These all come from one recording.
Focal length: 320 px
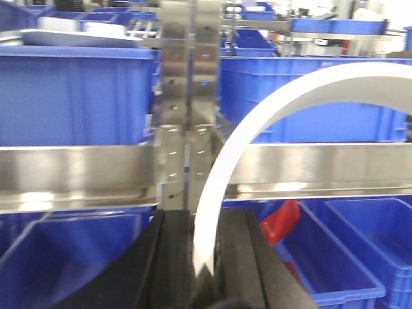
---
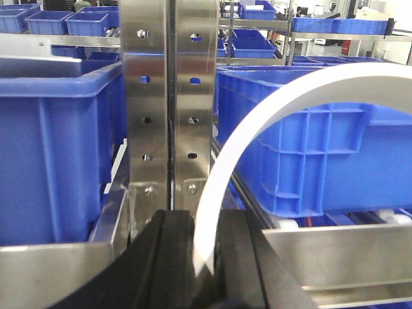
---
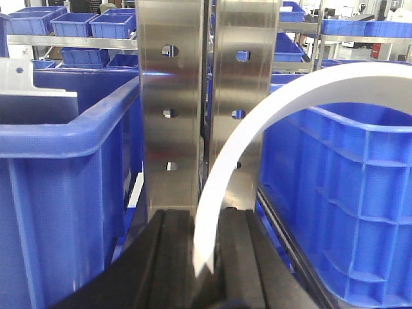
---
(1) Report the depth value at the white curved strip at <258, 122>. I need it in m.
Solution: 0.12 metres
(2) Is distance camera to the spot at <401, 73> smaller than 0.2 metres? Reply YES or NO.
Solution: YES
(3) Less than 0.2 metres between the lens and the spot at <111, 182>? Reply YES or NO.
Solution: NO
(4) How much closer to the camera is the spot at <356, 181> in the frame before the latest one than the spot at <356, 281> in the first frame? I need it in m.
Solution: 0.67 metres
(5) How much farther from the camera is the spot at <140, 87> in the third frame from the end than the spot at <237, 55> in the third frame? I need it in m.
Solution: 0.22 metres
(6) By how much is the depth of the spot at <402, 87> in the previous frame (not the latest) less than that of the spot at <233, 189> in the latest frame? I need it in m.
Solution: 0.18 metres
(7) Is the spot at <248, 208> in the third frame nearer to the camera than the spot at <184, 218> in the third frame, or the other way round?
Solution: the spot at <184, 218> in the third frame
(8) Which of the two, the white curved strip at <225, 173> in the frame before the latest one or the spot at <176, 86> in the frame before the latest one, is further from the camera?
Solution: the spot at <176, 86> in the frame before the latest one
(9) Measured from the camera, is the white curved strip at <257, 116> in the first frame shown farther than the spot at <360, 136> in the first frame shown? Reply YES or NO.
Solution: NO
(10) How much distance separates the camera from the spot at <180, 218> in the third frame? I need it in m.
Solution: 0.10 metres
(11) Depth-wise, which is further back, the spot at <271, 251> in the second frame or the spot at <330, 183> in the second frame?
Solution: the spot at <330, 183> in the second frame
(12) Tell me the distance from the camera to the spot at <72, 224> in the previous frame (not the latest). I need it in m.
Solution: 0.30 metres
